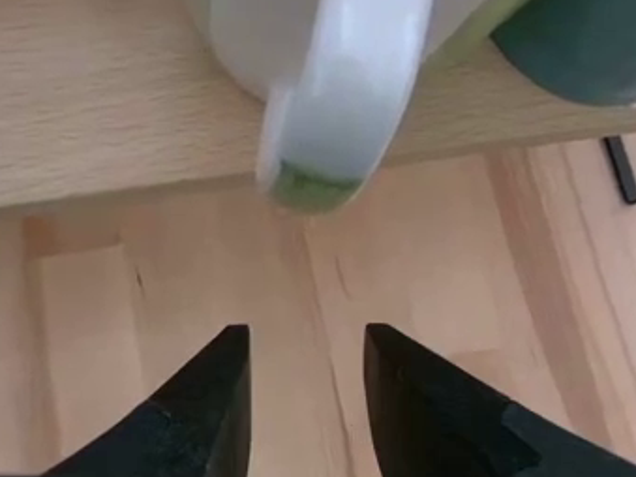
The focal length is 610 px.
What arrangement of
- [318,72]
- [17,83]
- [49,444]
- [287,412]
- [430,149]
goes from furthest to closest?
[287,412]
[49,444]
[430,149]
[17,83]
[318,72]

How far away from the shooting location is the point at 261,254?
1.013ft

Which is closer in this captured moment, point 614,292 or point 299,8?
point 299,8

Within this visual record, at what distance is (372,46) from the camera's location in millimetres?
83

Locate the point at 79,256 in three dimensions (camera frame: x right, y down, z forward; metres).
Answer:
(-0.117, 0.009, 0.287)

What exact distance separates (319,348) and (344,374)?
1.8 centimetres

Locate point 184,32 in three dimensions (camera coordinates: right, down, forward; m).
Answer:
(-0.039, -0.060, 0.173)

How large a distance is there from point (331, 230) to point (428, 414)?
0.25m

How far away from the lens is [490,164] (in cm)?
35.4

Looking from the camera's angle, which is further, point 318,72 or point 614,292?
point 614,292

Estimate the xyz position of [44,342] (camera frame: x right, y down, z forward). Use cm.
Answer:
(-12.9, 4.9, 27.3)

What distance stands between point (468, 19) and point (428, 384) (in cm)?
6.6

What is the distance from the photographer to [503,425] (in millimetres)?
70

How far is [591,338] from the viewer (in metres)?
0.34

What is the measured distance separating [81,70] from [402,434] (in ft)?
0.43

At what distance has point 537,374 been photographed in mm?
329

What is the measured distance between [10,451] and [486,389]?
0.825 ft

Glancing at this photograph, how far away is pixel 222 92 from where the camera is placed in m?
0.17

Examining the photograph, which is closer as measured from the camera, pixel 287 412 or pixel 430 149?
pixel 430 149

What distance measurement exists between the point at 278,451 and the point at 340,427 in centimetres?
3.3

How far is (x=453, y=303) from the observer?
32.7cm

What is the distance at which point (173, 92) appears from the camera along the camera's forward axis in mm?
168

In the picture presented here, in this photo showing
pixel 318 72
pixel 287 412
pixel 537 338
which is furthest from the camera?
pixel 537 338
